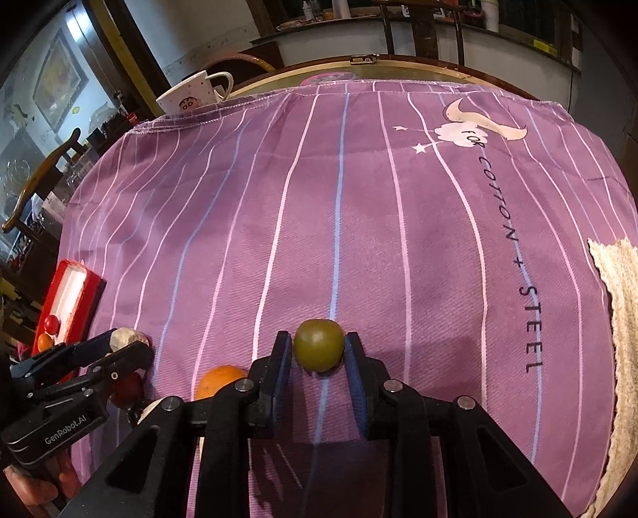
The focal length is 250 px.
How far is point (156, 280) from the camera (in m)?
0.184
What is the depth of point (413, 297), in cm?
12.5
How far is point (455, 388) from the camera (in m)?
0.098
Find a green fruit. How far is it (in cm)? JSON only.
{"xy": [319, 344], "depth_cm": 11.1}
